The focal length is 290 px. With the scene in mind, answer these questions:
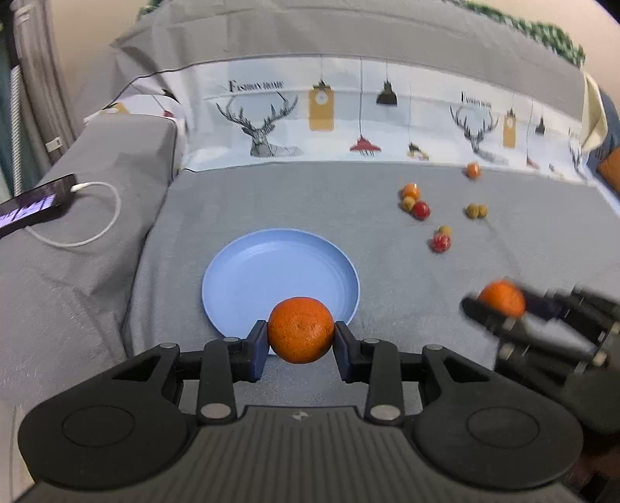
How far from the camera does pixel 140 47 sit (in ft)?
1.503

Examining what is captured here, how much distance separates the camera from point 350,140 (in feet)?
2.165

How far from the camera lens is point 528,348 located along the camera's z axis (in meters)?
0.108

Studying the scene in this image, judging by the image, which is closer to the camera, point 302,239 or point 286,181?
point 302,239

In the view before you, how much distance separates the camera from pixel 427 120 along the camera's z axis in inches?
25.90

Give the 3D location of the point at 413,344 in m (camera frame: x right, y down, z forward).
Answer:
(0.135, 0.107, 0.324)

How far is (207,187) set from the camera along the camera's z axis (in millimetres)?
533

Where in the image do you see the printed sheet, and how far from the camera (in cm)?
(349, 116), 64.6 cm

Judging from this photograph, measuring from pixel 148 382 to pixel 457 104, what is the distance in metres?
0.870

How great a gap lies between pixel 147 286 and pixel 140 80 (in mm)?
514

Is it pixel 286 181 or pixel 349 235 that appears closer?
pixel 349 235

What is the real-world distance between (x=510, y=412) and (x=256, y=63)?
71.1cm

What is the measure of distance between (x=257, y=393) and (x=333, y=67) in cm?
67.1

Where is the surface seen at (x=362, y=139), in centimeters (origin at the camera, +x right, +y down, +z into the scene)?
(14.7, -29.4, 66.4)

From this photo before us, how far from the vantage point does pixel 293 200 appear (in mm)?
514

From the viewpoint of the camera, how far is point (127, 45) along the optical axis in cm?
45.1

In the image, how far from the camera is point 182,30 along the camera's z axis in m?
0.465

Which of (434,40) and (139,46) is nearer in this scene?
(139,46)
